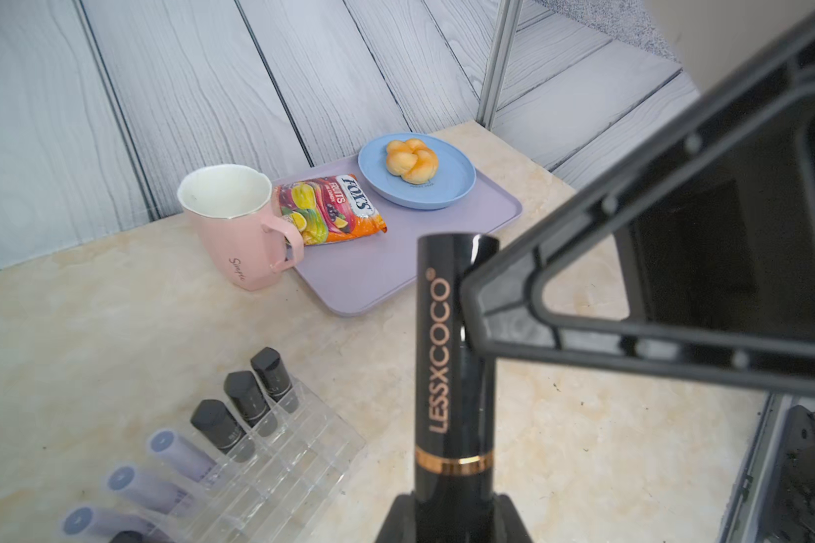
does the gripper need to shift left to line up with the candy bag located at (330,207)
yep
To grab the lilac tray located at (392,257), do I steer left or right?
left
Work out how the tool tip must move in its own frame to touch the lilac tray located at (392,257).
6.7 centimetres left, 5.2 centimetres down, 37.4 centimetres forward
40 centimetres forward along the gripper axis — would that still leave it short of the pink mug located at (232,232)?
nope
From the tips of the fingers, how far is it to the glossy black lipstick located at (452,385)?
about 4.1 centimetres
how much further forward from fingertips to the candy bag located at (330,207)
about 38.9 centimetres
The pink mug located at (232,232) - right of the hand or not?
nope
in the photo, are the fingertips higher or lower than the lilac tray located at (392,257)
lower
